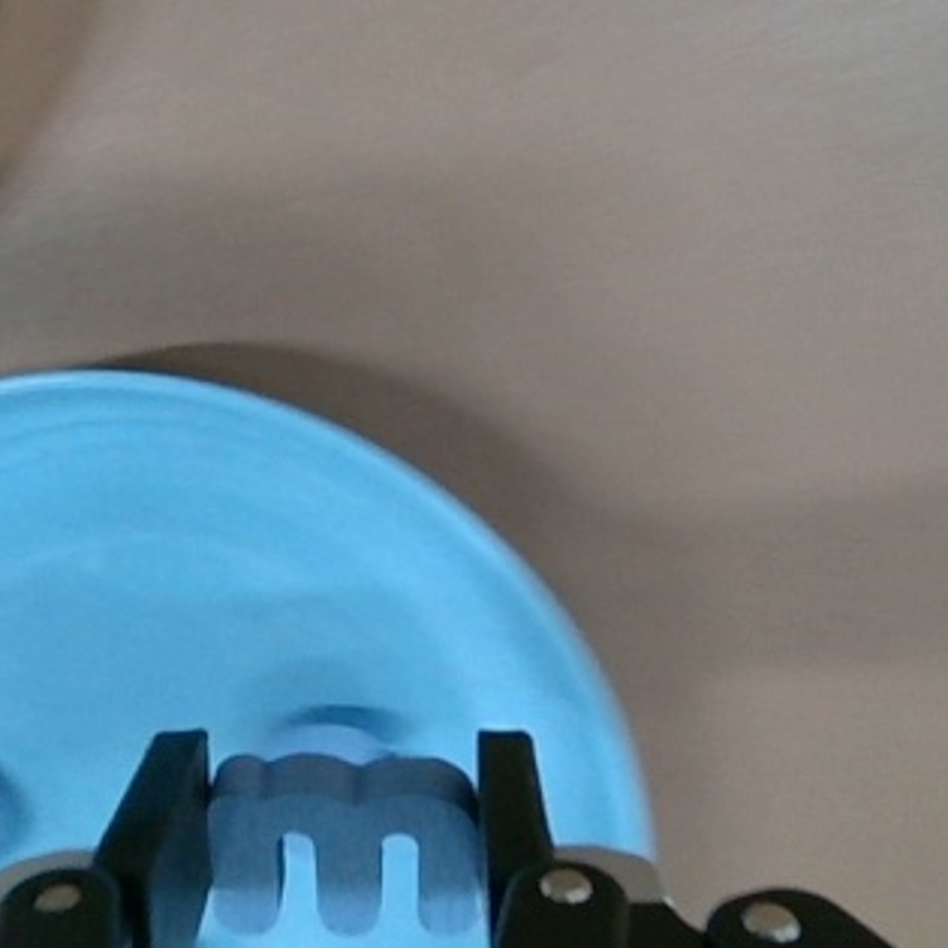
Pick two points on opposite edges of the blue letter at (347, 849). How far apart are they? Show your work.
Actual size ≈ 2.3 cm
Edge pixels: (347, 759), (347, 934)
Apparent size = 934 - 759 = 175 px
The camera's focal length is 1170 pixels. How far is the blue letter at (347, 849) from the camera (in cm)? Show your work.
Depth = focal length × actual size / apparent size = 1170 × 2.3 / 175 = 15.4 cm
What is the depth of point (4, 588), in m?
0.244
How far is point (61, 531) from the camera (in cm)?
24.0
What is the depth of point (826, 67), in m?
0.209
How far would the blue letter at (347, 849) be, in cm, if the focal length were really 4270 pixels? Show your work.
Depth = focal length × actual size / apparent size = 4270 × 2.3 / 175 = 56.1 cm
